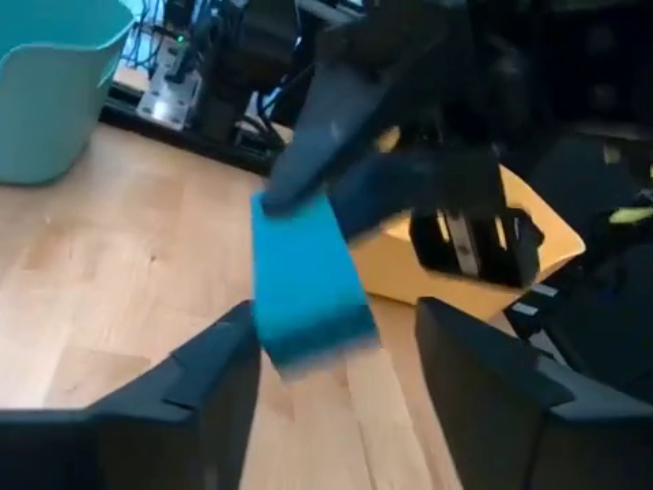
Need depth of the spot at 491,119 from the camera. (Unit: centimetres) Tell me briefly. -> Looks like 15.6 centimetres.
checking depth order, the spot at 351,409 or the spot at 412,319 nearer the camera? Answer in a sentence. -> That's the spot at 351,409.
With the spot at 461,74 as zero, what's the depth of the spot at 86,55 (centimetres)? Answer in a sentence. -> It's 14.0 centimetres farther away.
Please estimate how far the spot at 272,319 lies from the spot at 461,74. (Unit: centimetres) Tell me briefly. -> About 10.3 centimetres.
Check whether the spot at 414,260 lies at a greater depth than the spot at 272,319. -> yes
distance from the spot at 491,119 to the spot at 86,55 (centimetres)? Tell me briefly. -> Straight line: 26.7 centimetres.
